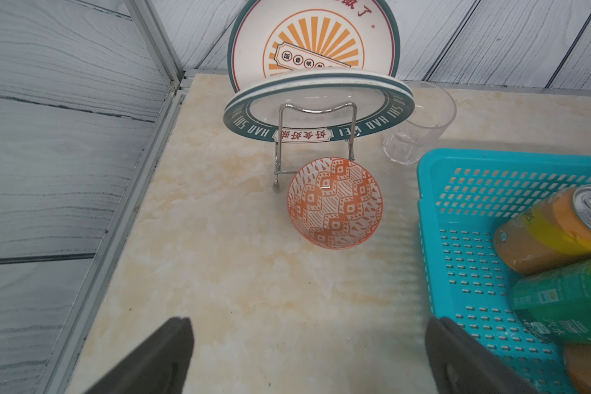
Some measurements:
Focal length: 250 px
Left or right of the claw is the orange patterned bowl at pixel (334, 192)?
right
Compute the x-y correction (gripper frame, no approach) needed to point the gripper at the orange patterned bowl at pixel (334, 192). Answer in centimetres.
4.6 centimetres to the right and 8.8 centimetres down
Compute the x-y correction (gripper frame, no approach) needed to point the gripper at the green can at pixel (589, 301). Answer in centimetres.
24.6 centimetres to the right and 9.6 centimetres down
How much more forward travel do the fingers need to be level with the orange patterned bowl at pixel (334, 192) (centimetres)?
about 24.8 centimetres
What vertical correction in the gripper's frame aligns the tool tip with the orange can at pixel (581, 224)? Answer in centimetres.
5.0 centimetres down
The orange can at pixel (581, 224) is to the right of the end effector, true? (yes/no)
yes
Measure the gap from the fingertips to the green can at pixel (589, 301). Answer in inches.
about 10.9 inches
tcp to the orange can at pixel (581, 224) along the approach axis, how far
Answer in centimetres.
about 12.8 centimetres
